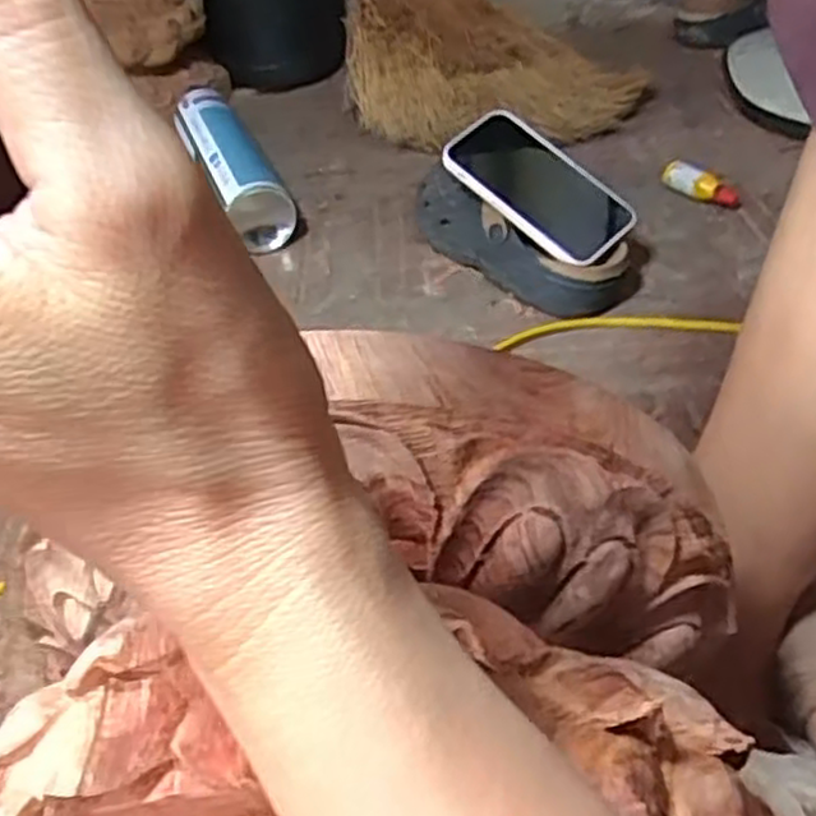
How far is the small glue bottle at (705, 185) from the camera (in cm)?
83.6
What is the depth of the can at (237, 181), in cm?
89.1
